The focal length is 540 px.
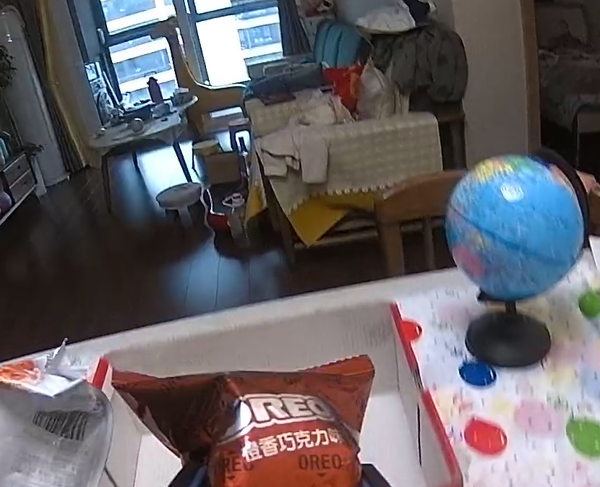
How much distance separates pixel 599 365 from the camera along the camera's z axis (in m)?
0.483

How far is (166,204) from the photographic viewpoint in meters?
2.969

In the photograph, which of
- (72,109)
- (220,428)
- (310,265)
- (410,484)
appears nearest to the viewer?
(220,428)

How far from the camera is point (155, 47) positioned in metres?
4.701

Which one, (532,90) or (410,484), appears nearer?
(410,484)

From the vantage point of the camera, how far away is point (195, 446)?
0.132m

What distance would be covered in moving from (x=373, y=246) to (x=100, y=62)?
363.3 cm

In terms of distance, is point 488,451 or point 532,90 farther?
point 532,90

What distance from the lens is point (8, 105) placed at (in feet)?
13.414

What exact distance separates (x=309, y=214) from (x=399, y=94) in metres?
0.610

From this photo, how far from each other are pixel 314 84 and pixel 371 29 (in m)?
0.730

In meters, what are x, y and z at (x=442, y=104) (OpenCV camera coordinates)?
(0.563, -0.571, 2.061)

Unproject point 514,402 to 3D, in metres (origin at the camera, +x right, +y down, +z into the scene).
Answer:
(0.206, 0.144, 0.468)

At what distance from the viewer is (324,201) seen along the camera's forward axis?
2.137 m

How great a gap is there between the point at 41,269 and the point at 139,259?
2.188 ft

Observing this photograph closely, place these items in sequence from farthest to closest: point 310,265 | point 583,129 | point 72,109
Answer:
point 72,109 > point 583,129 > point 310,265

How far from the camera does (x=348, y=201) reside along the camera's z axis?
83.70 inches

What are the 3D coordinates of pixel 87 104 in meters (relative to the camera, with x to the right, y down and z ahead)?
(-1.937, -1.367, 4.665)

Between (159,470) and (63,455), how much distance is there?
1.023ft

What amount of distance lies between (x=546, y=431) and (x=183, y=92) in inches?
166.29

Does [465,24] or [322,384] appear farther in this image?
[465,24]

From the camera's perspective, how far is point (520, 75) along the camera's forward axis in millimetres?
2040

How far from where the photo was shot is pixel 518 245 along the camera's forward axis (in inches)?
17.18
